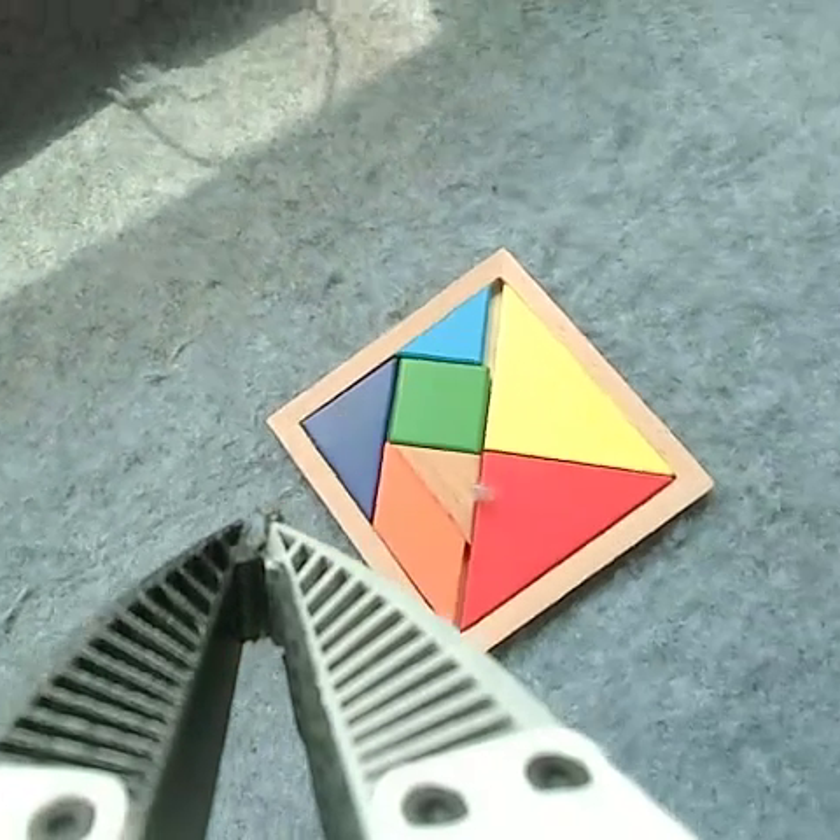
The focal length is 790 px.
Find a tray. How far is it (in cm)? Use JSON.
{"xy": [293, 422], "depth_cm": 32.1}
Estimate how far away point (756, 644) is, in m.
0.28
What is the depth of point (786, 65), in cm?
33.2
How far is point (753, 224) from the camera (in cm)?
31.7
